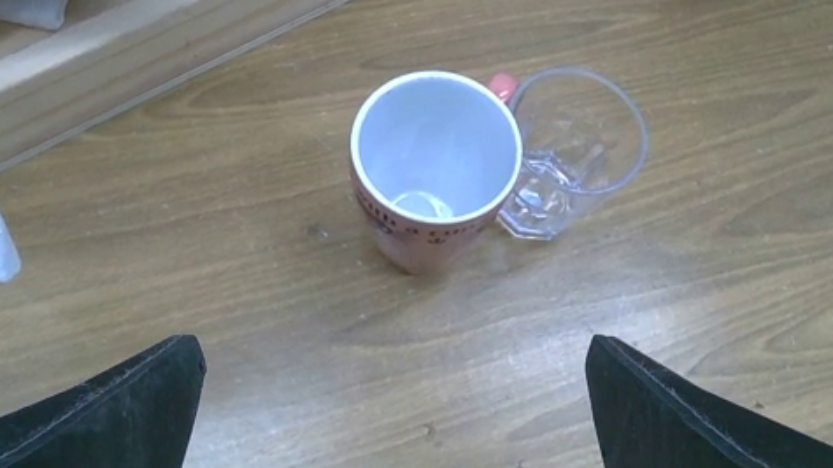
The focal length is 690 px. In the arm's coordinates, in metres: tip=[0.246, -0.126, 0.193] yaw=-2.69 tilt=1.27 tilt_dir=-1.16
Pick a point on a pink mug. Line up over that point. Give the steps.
Pink mug: at (435, 137)
Spot straight below the gripper: (365, 456)
Error right in the image: about 0.027 m
Error up in the image: about 0.135 m
Image right, in the arm's axes = (cos(yaw), sin(yaw)) = (cos(-2.69), sin(-2.69)) = (-0.900, -0.436)
Image up, in the arm's axes = (-sin(yaw), cos(yaw)) = (0.436, -0.900)
Move = error right * image right + error up * image up = 0.027 * (-0.900, -0.436) + 0.135 * (0.436, -0.900) = (0.035, -0.133) m
Target = tip + move = (0.246, -0.126) + (0.035, -0.133) = (0.281, -0.259) m
Distance to move = sqrt(0.035^2 + (-0.133)^2) = 0.138 m
Lined up to begin with (within 0.02 m)? 0.138 >= 0.02, so no
